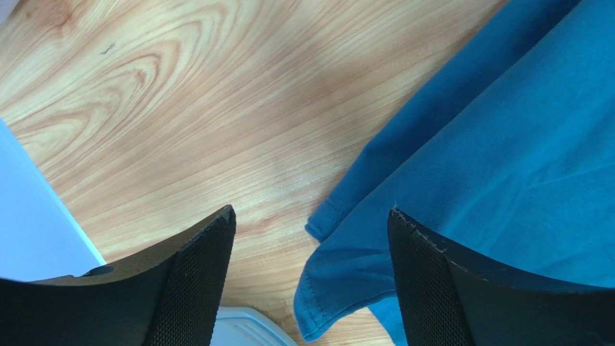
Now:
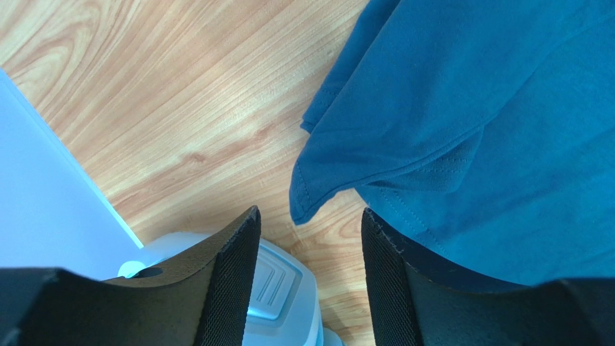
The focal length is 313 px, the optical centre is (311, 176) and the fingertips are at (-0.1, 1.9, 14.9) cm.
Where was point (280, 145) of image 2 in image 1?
[282, 233]
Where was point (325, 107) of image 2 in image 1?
[334, 223]
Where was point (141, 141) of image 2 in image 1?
[146, 210]
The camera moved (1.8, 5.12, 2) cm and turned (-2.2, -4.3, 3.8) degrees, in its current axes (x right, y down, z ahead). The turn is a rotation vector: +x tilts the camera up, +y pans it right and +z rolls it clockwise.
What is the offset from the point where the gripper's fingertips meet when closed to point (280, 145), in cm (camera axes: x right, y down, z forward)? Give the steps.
In image 1: (282, 233)
Lens distortion: small
With the camera's turn undone = (282, 233) rotated by (2.2, 4.3, -3.8) degrees = (309, 221)
Parallax in y = 221 - 145 = 76 px
Pixels from centre = 221 - 176 = 45 px
Depth = (focal length * move down - pixels from centre * move ahead) / parallax = (313 * 5.12 - 45 * 2) / 76 = (1602.56 - 90) / 76 = 1512.56 / 76 = 19.9 cm
Right of the camera = (x - centre x) * depth / focal length = (280 - 311) * 19.9 / 313 = -2.0 cm
Down from the camera = (y - centre y) * depth / focal length = (145 - 176) * 19.9 / 313 = -2.0 cm
From the fingertips = (right, down, depth) - fingertips = (-2.0, -2.0, 19.9) - (-0.1, 1.9, 14.9) = (-1.9, -3.9, 5.0) cm
Is that point where the fingertips would close? no
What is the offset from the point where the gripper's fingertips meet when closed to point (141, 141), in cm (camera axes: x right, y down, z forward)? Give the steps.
In image 1: (146, 210)
Lens distortion: small
With the camera's turn undone = (146, 210) rotated by (2.2, 4.3, -3.8) degrees = (178, 207)
Parallax in y = 207 - 141 = 66 px
Pixels from centre = 207 - 176 = 31 px
Depth = (focal length * move down - pixels from centre * move ahead) / parallax = (313 * 5.12 - 31 * 2) / 66 = (1602.56 - 62) / 66 = 1540.56 / 66 = 23.3 cm
Right of the camera = (x - centre x) * depth / focal length = (141 - 311) * 23.3 / 313 = -12.7 cm
Down from the camera = (y - centre y) * depth / focal length = (141 - 176) * 23.3 / 313 = -2.6 cm
From the fingertips = (right, down, depth) - fingertips = (-12.7, -2.6, 23.3) - (-0.1, 1.9, 14.9) = (-12.6, -4.5, 8.4) cm
Is that point where the fingertips would close? no
